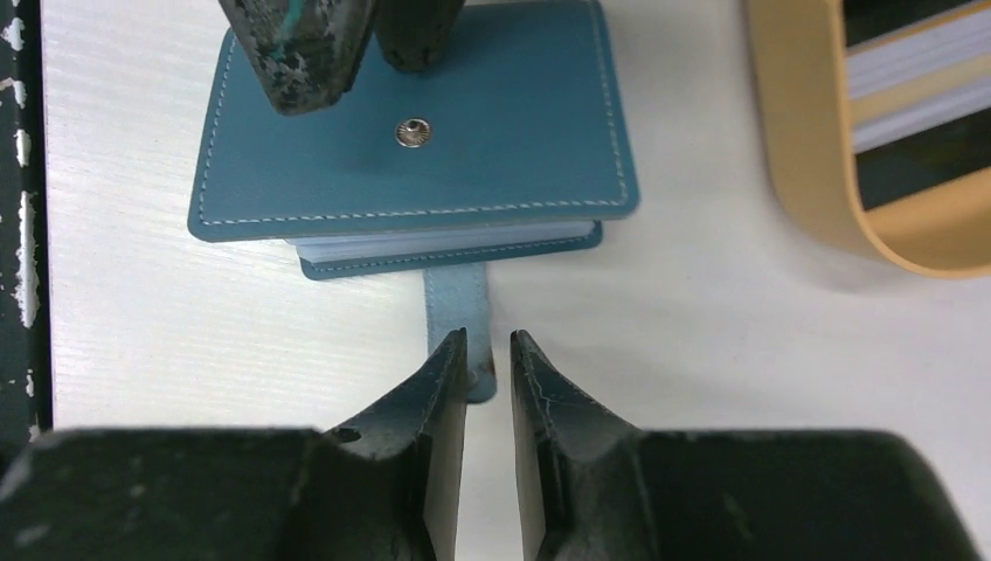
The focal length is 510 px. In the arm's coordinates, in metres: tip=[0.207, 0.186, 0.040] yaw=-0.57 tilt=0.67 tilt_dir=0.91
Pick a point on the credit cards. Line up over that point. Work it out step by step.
Credit cards: at (912, 70)
Going straight down, the gripper lands at: (482, 309)
Error right in the image ≈ 0.127 m
Error up in the image ≈ 0.078 m
Image right, in the arm's axes = (cos(yaw), sin(yaw)) = (cos(-0.57), sin(-0.57)) = (0.842, -0.540)
Image up, in the arm's axes = (-sin(yaw), cos(yaw)) = (0.540, 0.842)
Move = error right × image right + error up × image up = 0.127 × (0.842, -0.540) + 0.078 × (0.540, 0.842) = (0.149, -0.003) m
Goal = tip + move = (0.207, 0.186) + (0.149, -0.003) = (0.356, 0.183) m
Distance to move = √(0.149² + (-0.003)²) = 0.149 m
Lined up to begin with (within 0.02 m)? 0.149 ≥ 0.02, so no
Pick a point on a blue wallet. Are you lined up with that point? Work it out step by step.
Blue wallet: at (409, 164)
Going straight down, the gripper lands at: (482, 309)
Error right in the image ≈ -0.019 m
Error up in the image ≈ 0.051 m
Image right, in the arm's axes = (cos(yaw), sin(yaw)) = (cos(-0.57), sin(-0.57)) = (0.842, -0.540)
Image up, in the arm's axes = (-sin(yaw), cos(yaw)) = (0.540, 0.842)
Move = error right × image right + error up × image up = -0.019 × (0.842, -0.540) + 0.051 × (0.540, 0.842) = (0.012, 0.053) m
Goal = tip + move = (0.207, 0.186) + (0.012, 0.053) = (0.219, 0.239) m
Distance to move = √(0.012² + 0.053²) = 0.054 m
Lined up (within 0.02 m)? 0.054 ≥ 0.02, so no
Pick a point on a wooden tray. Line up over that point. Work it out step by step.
Wooden tray: at (806, 140)
Going straight down, the gripper lands at: (482, 309)
Error right in the image ≈ 0.093 m
Error up in the image ≈ 0.057 m
Image right, in the arm's axes = (cos(yaw), sin(yaw)) = (cos(-0.57), sin(-0.57)) = (0.842, -0.540)
Image up, in the arm's axes = (-sin(yaw), cos(yaw)) = (0.540, 0.842)
Move = error right × image right + error up × image up = 0.093 × (0.842, -0.540) + 0.057 × (0.540, 0.842) = (0.109, -0.002) m
Goal = tip + move = (0.207, 0.186) + (0.109, -0.002) = (0.316, 0.184) m
Distance to move = √(0.109² + (-0.002)²) = 0.109 m
Lined up to begin with (within 0.02 m)? 0.109 ≥ 0.02, so no
